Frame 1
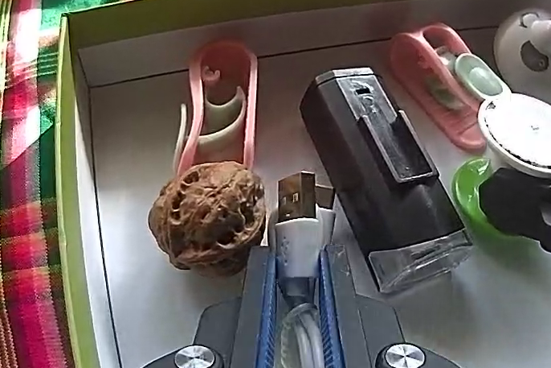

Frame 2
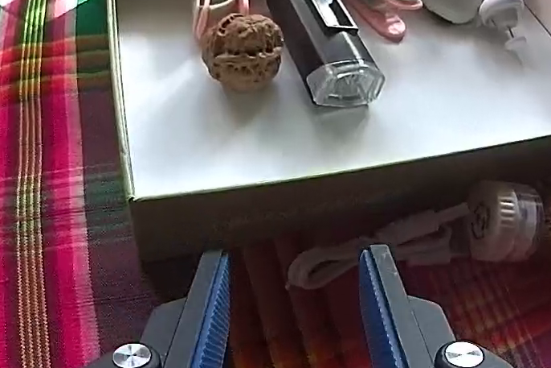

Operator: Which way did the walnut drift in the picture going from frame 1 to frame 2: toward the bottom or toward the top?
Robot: toward the top
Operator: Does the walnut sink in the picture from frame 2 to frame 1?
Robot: yes
